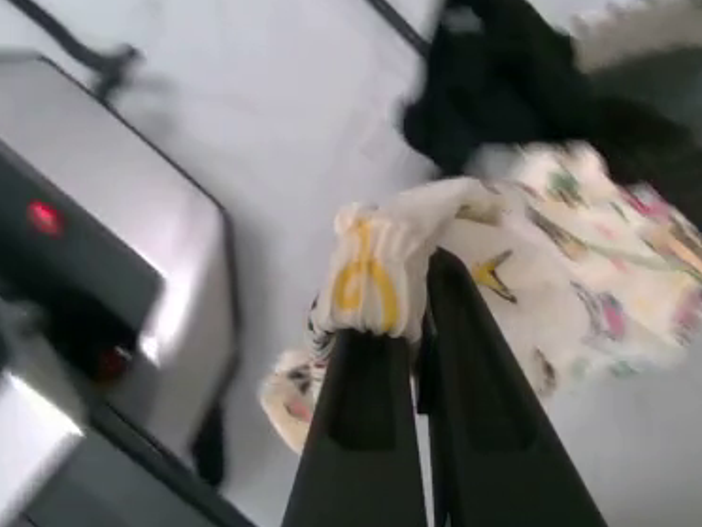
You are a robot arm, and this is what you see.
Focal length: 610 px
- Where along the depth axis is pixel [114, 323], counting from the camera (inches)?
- 23.5 inches
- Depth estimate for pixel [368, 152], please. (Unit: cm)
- 91.7 centimeters
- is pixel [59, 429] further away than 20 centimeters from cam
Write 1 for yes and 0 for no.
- 1
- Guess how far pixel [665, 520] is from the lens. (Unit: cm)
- 94.5 centimeters
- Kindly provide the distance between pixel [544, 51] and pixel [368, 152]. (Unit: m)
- 0.492 meters
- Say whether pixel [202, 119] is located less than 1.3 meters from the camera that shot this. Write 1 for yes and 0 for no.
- 1
